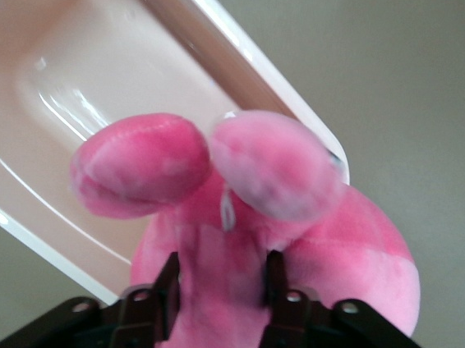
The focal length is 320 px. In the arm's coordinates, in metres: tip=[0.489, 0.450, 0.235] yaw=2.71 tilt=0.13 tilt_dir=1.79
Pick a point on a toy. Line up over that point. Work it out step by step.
Toy: at (256, 196)
Spot straight below the gripper: (228, 272)
Offset right in the image ≈ 0.014 m
Offset up in the image ≈ 0.045 m
Image right, in the arm's axes = (cos(yaw), sin(yaw)) = (cos(2.71), sin(2.71)) = (-0.908, 0.418)
Image up, in the arm's axes = (-sin(yaw), cos(yaw)) = (-0.418, -0.908)
Move = offset right × image right + offset up × image up = 0.014 × (-0.908, 0.418) + 0.045 × (-0.418, -0.908) = (-0.032, -0.035) m
New position = tip + move = (0.489, 0.450) + (-0.032, -0.035) = (0.457, 0.415) m
Length of the move = √((-0.032)² + (-0.035)²) = 0.047 m
Lined up before moving (within 0.02 m)? 0.047 ≥ 0.02, so no
